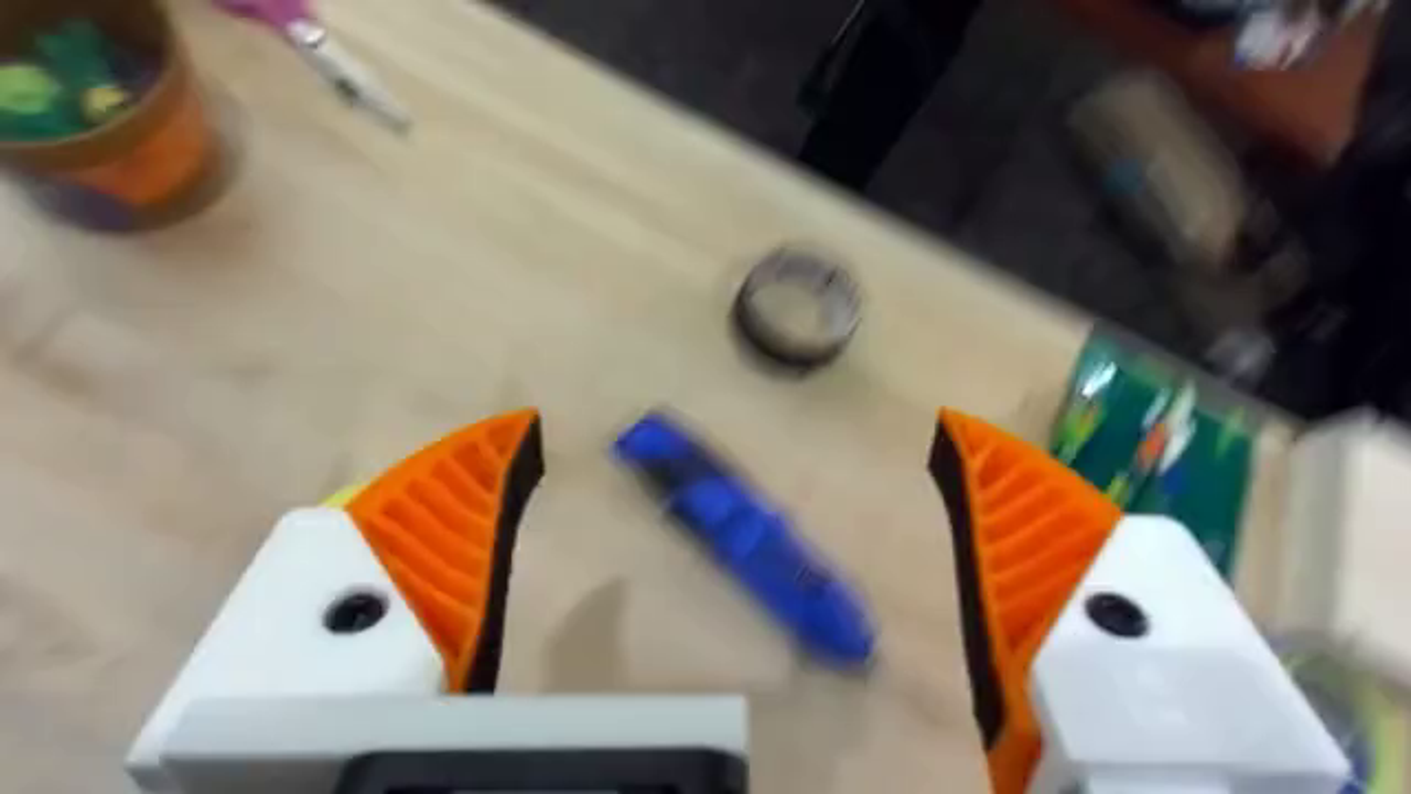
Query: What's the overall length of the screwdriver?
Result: 20.7 centimetres end to end.
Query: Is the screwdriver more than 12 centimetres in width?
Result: no
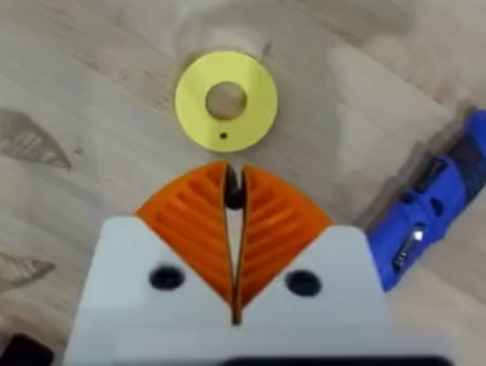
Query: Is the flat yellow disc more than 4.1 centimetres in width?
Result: yes
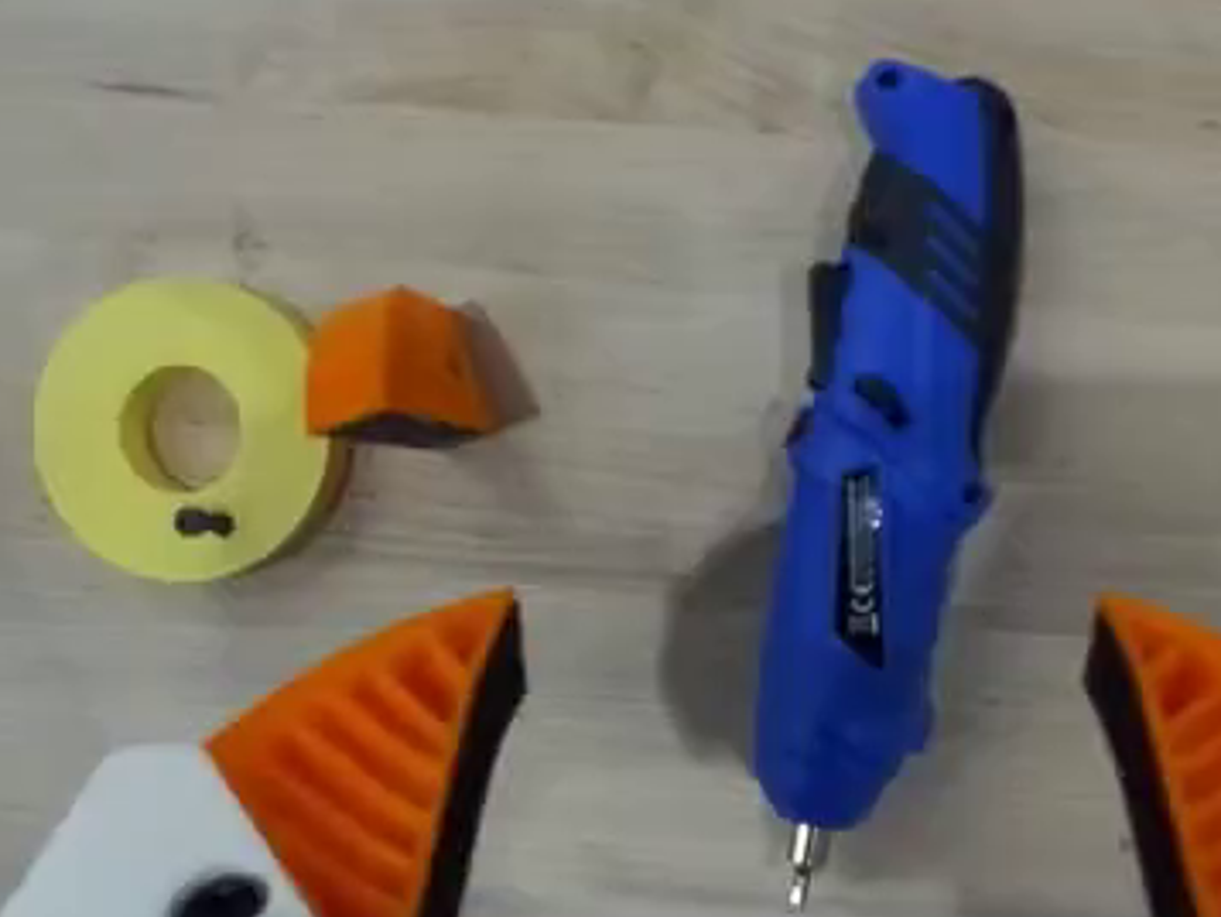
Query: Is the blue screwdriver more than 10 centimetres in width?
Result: no
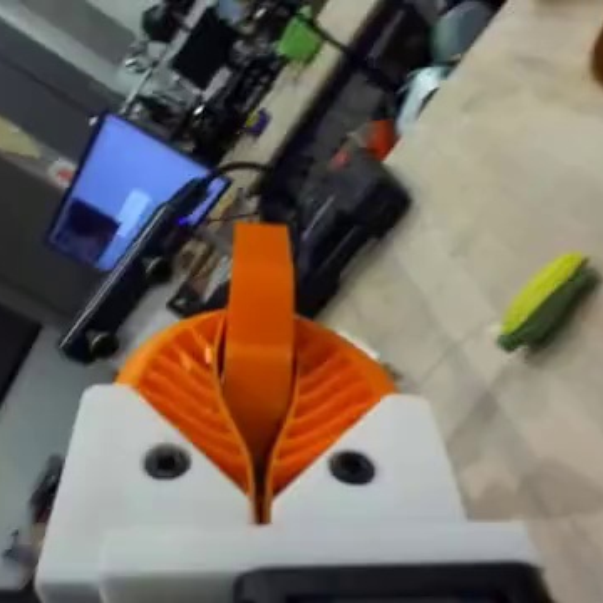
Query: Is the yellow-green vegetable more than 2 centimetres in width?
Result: yes
